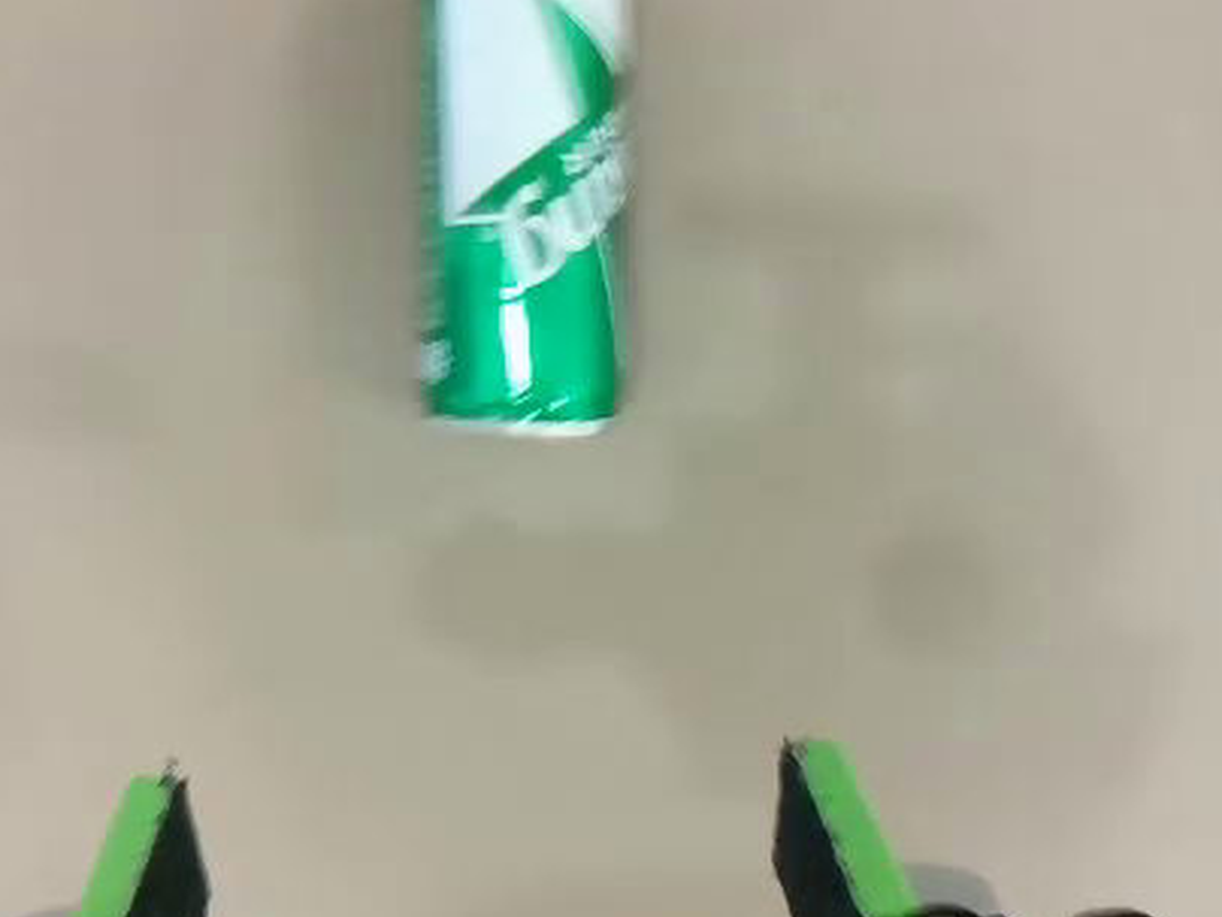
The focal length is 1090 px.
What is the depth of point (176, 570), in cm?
31.4
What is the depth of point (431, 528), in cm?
30.7
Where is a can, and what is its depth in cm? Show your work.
Pixel: (524, 152)
Endpoints: (421, 155), (627, 155)
Size in the image = 627 - 421 = 206 px
True size ≈ 4.9 cm
Depth = focal length · true size / size in the image = 1090 · 4.9 / 206 = 25.9 cm
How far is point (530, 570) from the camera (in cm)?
30.8
